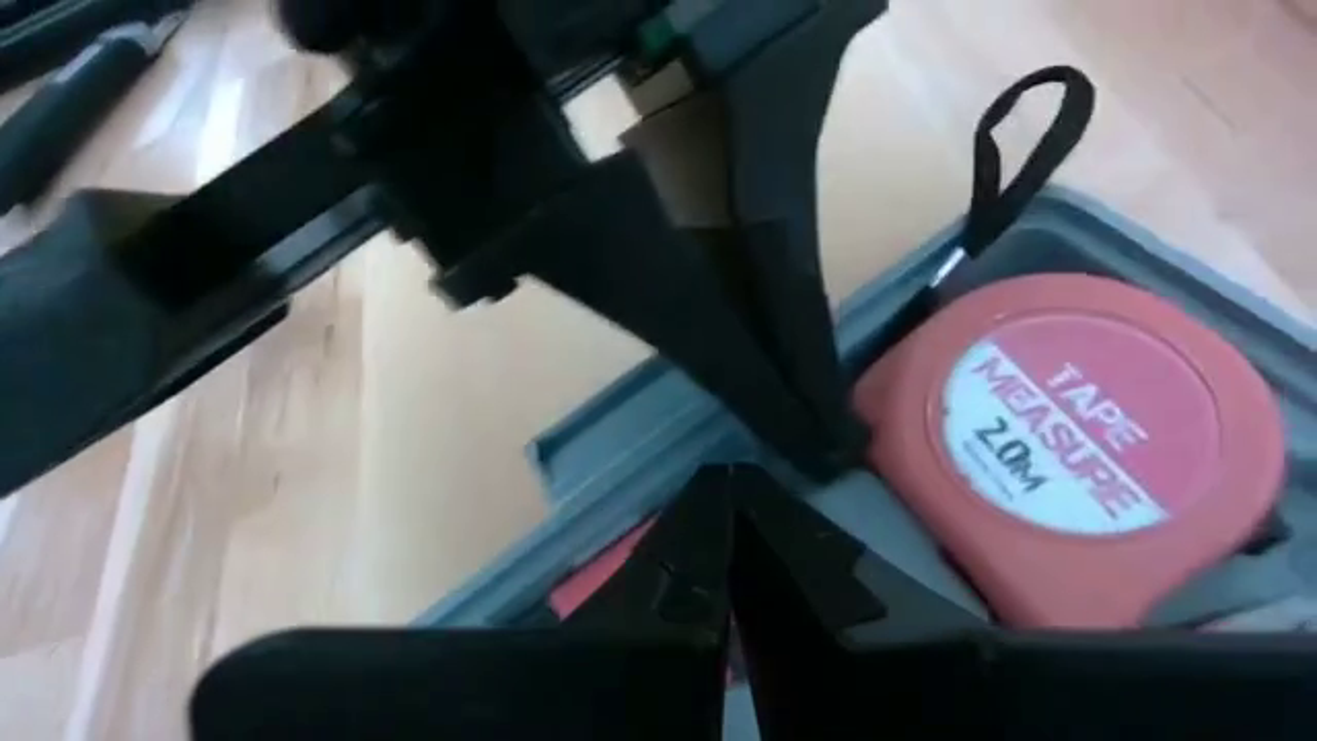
For a two-finger grasp, how wide is the round red tape measure seen at 1073,418?

62 mm.

